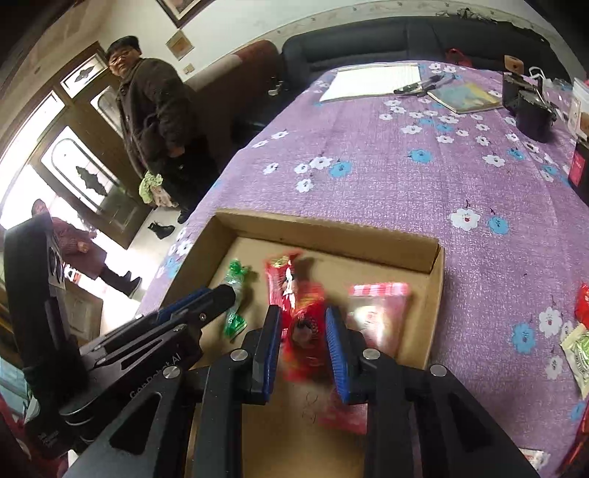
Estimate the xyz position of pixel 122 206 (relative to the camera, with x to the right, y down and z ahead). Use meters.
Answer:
(-2.177, -0.568, 2.097)

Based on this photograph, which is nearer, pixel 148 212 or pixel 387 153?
pixel 387 153

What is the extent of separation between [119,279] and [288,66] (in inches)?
88.44

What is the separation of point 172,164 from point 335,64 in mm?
1026

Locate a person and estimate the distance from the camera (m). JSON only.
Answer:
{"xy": [158, 121], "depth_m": 0.624}

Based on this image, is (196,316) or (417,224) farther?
(417,224)

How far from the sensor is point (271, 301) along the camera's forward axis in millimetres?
152

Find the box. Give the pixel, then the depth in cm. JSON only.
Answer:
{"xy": [331, 229], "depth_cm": 14.5}

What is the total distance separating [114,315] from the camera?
165.2 cm

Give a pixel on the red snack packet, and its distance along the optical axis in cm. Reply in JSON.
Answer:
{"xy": [305, 331], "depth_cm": 12.6}

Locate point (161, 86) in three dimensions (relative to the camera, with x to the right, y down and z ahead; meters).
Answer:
(-0.517, -0.617, 0.547)

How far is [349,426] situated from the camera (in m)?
0.10

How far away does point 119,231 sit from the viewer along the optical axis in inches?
83.39

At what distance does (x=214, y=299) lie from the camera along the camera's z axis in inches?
5.63

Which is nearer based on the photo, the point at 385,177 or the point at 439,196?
the point at 439,196

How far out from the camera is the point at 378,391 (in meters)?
0.06

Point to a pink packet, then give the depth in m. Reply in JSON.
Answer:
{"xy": [375, 313], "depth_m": 0.123}

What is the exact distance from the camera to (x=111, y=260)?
7.333 feet

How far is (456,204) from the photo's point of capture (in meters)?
0.15

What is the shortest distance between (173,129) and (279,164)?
0.70m

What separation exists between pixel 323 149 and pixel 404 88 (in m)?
0.19
